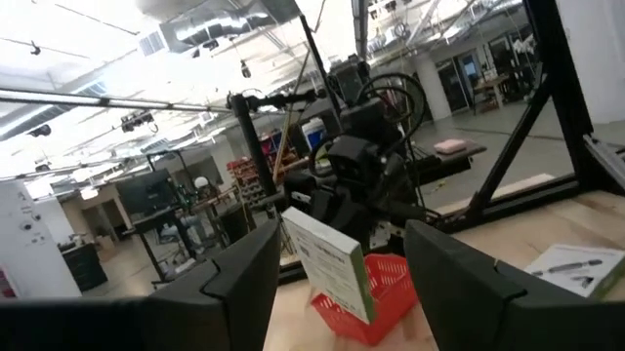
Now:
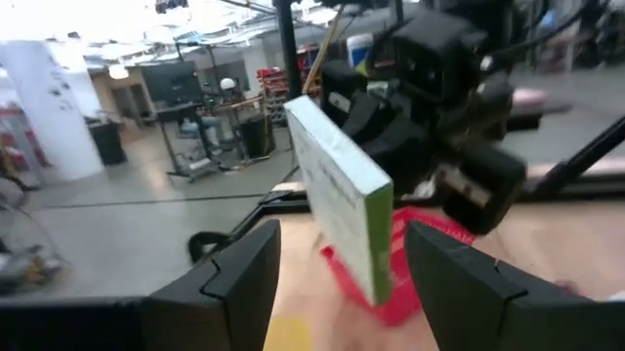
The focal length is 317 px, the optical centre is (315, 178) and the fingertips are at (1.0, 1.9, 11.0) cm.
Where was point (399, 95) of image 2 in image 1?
[340, 186]
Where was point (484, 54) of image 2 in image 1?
[381, 154]
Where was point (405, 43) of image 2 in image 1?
[336, 157]
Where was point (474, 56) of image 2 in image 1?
[376, 157]
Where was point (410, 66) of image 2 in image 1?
[341, 167]
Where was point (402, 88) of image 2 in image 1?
[341, 182]
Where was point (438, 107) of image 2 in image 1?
[366, 189]
